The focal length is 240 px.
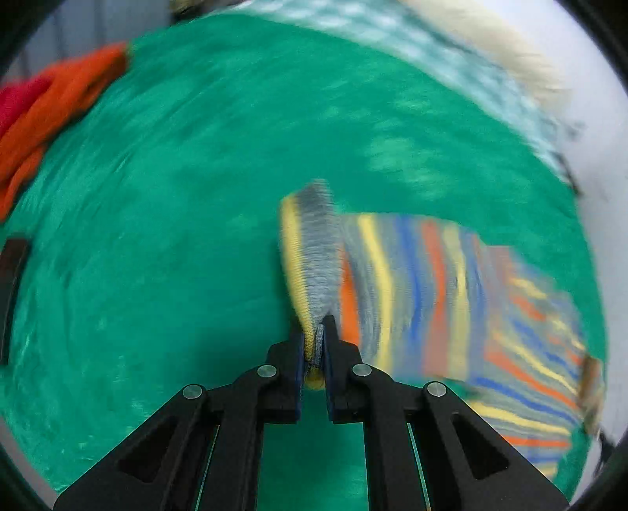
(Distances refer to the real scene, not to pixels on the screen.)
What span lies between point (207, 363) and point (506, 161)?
618mm

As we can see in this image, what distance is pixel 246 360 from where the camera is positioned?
0.147 meters

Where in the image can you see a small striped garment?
(424, 291)

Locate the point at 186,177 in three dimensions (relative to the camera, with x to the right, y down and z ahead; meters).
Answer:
(-0.119, -0.079, 0.199)

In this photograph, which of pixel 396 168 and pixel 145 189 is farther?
pixel 396 168

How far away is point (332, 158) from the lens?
0.783 ft

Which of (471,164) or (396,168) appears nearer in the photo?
(396,168)

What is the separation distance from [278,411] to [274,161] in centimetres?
21.7

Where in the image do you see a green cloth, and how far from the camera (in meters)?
(156, 235), 0.171 meters

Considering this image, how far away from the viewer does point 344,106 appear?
296 millimetres

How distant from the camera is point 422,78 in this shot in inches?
19.41

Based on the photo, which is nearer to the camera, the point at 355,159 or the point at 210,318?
the point at 210,318

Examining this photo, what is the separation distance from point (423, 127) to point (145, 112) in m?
0.428

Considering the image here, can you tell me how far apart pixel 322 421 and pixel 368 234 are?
0.139 m

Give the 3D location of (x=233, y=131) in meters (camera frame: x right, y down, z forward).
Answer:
(-0.087, -0.144, 0.234)

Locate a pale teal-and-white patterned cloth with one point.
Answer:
(431, 59)

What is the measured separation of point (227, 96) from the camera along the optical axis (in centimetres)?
26.7

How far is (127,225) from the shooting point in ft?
0.556

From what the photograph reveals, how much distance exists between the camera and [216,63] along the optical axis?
31.9 cm

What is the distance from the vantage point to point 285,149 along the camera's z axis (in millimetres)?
233
